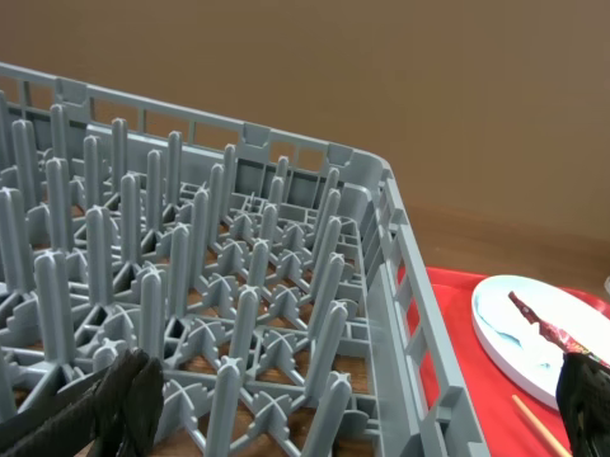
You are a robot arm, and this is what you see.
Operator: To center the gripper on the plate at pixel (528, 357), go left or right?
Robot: Right.
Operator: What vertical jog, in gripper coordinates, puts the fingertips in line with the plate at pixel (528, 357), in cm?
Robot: Down 20.7 centimeters.
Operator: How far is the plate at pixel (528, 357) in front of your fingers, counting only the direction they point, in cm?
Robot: 22.5 centimeters.
